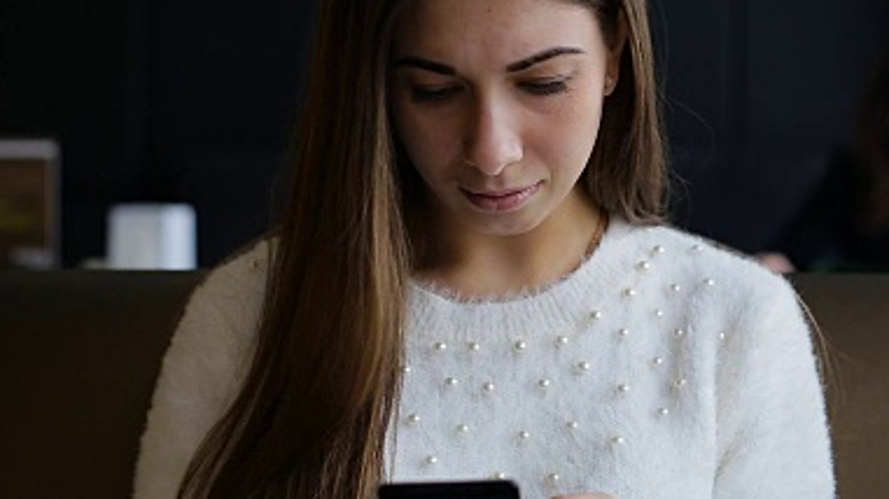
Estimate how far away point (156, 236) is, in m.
3.676
